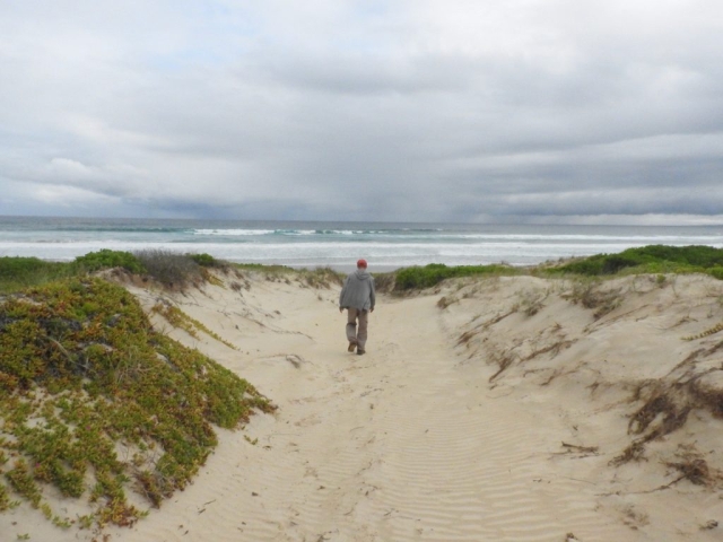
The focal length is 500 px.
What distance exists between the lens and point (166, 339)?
693 cm

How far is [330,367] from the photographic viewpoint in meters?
10.6

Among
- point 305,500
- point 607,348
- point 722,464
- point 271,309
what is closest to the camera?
point 722,464

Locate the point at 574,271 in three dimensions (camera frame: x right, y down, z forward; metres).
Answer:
(9.17, 0.02, 21.61)

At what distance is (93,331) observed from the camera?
220 inches

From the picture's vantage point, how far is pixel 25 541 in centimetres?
338

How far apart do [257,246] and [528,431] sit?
156 ft

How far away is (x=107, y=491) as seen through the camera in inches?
161

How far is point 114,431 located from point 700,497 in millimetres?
5050

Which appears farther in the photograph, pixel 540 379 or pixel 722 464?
pixel 540 379

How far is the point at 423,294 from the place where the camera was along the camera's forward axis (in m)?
22.7

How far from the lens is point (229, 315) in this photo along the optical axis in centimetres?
1316

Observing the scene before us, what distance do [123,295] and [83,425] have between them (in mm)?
2574

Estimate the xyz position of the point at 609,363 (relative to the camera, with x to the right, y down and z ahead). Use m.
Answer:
(3.45, 1.28, 6.98)

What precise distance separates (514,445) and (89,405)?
15.2 ft

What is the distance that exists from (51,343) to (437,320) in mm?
11717

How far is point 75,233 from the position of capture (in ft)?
200

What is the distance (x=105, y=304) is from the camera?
6.15 meters

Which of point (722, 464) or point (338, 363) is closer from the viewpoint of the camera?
point (722, 464)

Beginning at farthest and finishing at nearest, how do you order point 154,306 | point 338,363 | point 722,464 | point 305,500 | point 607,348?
1. point 338,363
2. point 154,306
3. point 607,348
4. point 305,500
5. point 722,464

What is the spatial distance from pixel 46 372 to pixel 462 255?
154ft

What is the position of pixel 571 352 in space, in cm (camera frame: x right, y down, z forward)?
(333, 130, 798)

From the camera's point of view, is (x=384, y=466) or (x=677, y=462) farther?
(x=384, y=466)
